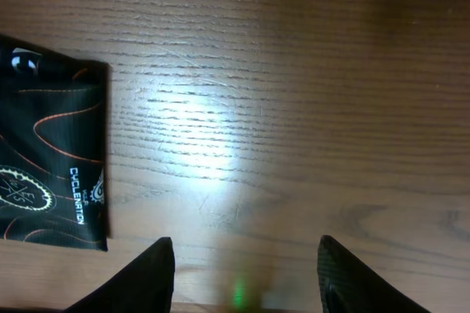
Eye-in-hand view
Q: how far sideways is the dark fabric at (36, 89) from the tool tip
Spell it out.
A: one hundred thirteen millimetres left
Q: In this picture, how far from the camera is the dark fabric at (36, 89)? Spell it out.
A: one hundred fifty-two millimetres
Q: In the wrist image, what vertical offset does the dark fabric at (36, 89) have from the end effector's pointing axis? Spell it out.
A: forty millimetres up
